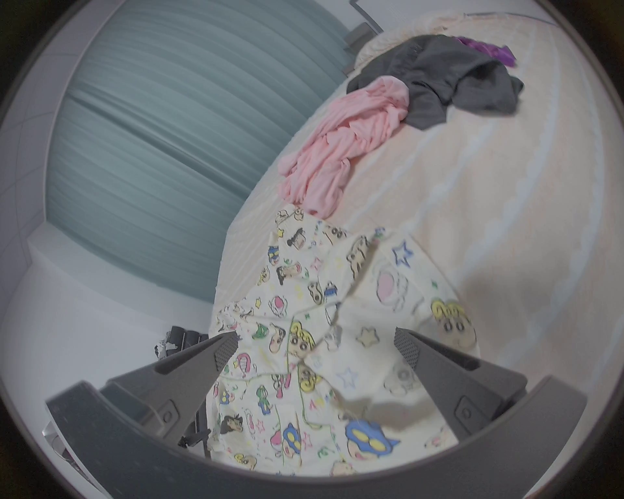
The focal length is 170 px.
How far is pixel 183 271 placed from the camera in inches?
64.79

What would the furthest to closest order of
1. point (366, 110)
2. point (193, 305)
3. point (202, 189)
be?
point (193, 305), point (202, 189), point (366, 110)

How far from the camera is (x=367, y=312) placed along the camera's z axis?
160 millimetres

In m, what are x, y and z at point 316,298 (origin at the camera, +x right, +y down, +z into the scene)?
(0.006, 0.062, 0.213)

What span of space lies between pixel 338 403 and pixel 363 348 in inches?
2.52

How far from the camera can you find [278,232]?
35.4cm

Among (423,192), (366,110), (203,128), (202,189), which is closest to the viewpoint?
(423,192)

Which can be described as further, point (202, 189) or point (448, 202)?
point (202, 189)

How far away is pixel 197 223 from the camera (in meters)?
1.413

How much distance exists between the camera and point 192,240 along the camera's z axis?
1.500 metres

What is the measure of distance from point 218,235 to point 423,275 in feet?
5.835

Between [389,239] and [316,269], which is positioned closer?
[389,239]

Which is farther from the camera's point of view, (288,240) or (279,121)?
(279,121)

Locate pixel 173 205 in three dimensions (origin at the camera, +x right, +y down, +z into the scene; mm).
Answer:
(-1259, -402, 1238)

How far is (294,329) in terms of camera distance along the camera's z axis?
19.3 centimetres

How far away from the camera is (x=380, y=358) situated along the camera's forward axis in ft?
0.422

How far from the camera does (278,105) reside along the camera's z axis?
1038mm

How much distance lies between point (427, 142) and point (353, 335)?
10.54 inches

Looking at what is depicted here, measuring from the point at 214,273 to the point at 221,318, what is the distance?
1.559m

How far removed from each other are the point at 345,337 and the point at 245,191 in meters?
1.493

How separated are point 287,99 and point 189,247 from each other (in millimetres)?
1658

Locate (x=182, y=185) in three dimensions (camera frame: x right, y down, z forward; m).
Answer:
(-1.117, -0.550, 1.171)

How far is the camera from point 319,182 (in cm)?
27.0
